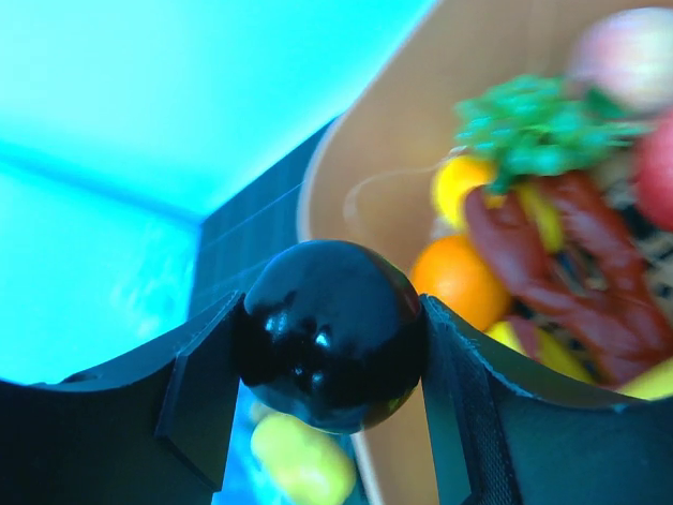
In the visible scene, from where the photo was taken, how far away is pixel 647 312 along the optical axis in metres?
0.235

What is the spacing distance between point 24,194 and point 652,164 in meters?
0.953

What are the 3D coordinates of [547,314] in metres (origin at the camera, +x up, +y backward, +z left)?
(-0.039, -0.260, -0.132)

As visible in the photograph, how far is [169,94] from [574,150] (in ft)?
1.960

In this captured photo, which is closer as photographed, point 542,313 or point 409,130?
point 542,313

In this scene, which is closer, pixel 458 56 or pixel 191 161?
pixel 458 56

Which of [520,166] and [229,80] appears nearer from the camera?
[520,166]

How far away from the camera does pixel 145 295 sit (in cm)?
87.8

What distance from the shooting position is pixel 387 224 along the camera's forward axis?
362 millimetres

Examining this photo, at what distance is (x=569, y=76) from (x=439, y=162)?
0.121 meters

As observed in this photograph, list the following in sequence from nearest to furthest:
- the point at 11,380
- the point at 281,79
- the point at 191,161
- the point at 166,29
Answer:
the point at 11,380, the point at 166,29, the point at 281,79, the point at 191,161

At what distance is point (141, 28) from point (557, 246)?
0.562m

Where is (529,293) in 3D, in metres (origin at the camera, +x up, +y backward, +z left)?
(-0.026, -0.263, -0.122)

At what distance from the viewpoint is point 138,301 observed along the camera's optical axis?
866 mm

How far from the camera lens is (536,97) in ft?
0.849

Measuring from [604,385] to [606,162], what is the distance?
11.49 inches

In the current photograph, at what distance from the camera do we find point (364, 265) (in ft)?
0.432

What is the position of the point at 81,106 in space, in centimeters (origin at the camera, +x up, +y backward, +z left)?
(23.7, -67.9, 41.4)

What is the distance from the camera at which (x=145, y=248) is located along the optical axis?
90.3cm

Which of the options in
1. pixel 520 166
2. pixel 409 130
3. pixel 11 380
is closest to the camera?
pixel 11 380

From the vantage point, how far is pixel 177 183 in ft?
2.880

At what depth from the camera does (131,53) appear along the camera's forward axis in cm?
58.0

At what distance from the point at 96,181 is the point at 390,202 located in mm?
753
